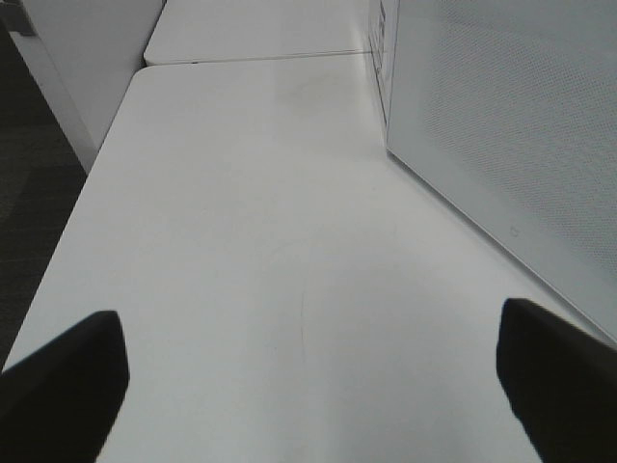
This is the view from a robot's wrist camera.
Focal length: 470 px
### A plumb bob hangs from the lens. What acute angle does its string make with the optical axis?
Around 41 deg.

